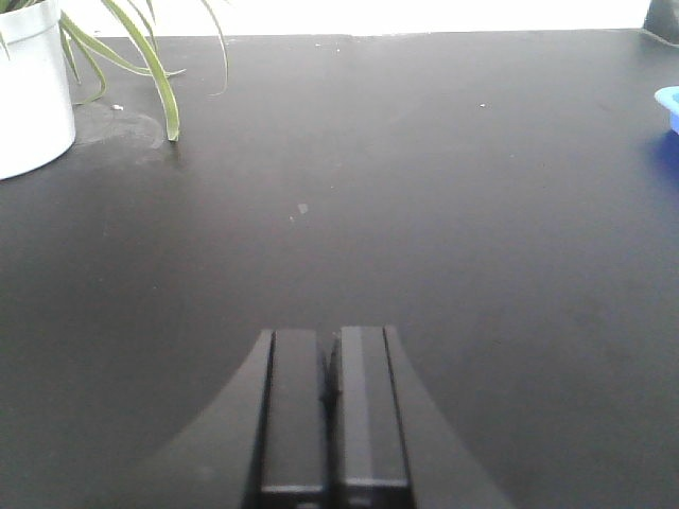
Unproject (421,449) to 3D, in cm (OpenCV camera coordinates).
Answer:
(1.4, 3.4, 8.1)

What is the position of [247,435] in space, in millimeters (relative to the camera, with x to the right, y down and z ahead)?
(-13, 33, 84)

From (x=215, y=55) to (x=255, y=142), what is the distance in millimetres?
274

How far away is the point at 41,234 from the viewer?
382mm

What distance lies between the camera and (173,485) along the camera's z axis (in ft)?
0.235

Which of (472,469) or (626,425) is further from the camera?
(626,425)

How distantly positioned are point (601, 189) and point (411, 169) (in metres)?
0.151

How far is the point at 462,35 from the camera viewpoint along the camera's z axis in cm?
76.7

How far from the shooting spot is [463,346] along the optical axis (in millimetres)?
293

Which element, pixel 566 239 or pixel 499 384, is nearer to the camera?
pixel 499 384

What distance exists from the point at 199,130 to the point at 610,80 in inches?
18.64

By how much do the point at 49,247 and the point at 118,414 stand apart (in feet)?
0.537

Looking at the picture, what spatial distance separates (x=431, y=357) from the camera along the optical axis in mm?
287

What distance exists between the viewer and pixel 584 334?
298 mm

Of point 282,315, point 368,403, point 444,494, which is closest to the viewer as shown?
point 444,494

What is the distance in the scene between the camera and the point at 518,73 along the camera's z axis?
637mm

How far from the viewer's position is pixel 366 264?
35.1 cm

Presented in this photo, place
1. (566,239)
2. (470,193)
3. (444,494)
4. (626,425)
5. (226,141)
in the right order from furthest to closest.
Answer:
1. (226,141)
2. (470,193)
3. (566,239)
4. (626,425)
5. (444,494)

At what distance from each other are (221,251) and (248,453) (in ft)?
0.962

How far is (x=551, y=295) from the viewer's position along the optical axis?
12.78 inches

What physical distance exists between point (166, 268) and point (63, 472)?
0.142 m

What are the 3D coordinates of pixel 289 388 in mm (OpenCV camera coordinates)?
(-7, 30, 99)

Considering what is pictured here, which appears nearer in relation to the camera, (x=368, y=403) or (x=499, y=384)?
(x=368, y=403)
